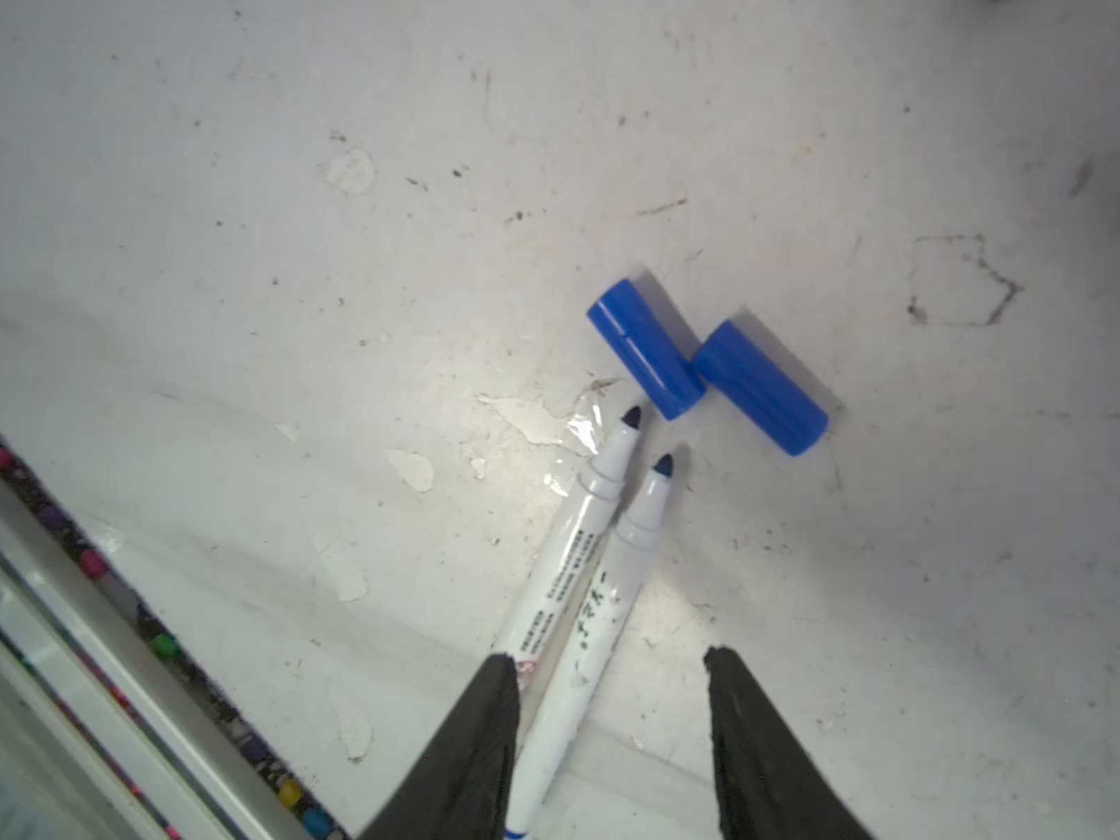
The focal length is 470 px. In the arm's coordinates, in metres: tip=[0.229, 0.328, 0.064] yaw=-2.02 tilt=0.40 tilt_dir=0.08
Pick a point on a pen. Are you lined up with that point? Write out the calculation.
Pen: pixel (630, 549)
Where the gripper would land: (626, 591)
Offset right in the picture ~ 0.001 m
Offset up in the picture ~ 0.010 m
Picture right, in the arm's axes = (cos(yaw), sin(yaw)) = (cos(-2.02), sin(-2.02)) = (-0.434, -0.901)
Picture up, in the arm's axes = (-sin(yaw), cos(yaw)) = (0.901, -0.434)
Move = offset right * picture right + offset up * picture up = 0.001 * (-0.434, -0.901) + 0.010 * (0.901, -0.434) = (0.009, -0.005) m
Target = tip + move = (0.229, 0.328) + (0.009, -0.005) = (0.238, 0.323) m
Distance to move = sqrt(0.009**2 + (-0.005)**2) = 0.010 m
Lined up (within 0.02 m)? 0.010 < 0.02, so yes
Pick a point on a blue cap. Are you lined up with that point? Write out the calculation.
Blue cap: pixel (621, 316)
Where the gripper would land: (626, 591)
Offset right in the picture ~ -0.001 m
Offset up in the picture ~ 0.068 m
Picture right, in the arm's axes = (cos(yaw), sin(yaw)) = (cos(-2.02), sin(-2.02)) = (-0.434, -0.901)
Picture up, in the arm's axes = (-sin(yaw), cos(yaw)) = (0.901, -0.434)
Move = offset right * picture right + offset up * picture up = -0.001 * (-0.434, -0.901) + 0.068 * (0.901, -0.434) = (0.062, -0.029) m
Target = tip + move = (0.229, 0.328) + (0.062, -0.029) = (0.291, 0.299) m
Distance to move = sqrt(0.062**2 + (-0.029)**2) = 0.068 m
Lined up (within 0.02 m)? 0.068 >= 0.02, so no
